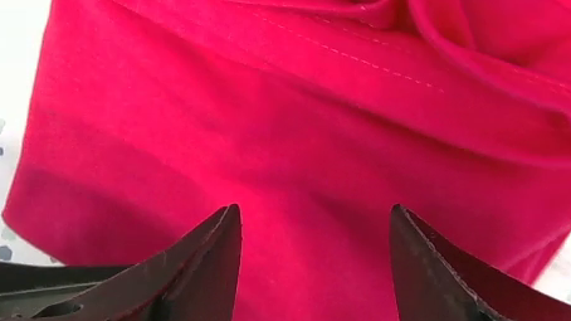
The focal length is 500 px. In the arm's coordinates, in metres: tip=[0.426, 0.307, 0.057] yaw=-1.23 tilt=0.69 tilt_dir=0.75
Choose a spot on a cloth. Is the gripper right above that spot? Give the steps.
Cloth: at (315, 38)
Going straight down, the gripper lands at: (334, 193)
Offset right in the picture ≈ -0.001 m
Offset up in the picture ≈ 0.052 m
Picture right, in the arm's axes = (cos(yaw), sin(yaw)) = (cos(-1.23), sin(-1.23)) = (0.334, -0.942)
Picture up, in the arm's axes = (-sin(yaw), cos(yaw)) = (0.942, 0.334)
Move = offset right · picture right + offset up · picture up = -0.001 · (0.334, -0.942) + 0.052 · (0.942, 0.334) = (0.049, 0.018) m
Goal = tip + move = (0.426, 0.307) + (0.049, 0.018) = (0.475, 0.325) m
Length of the move = √(0.049² + 0.018²) = 0.052 m
Lined up (within 0.02 m)? 0.052 ≥ 0.02, so no
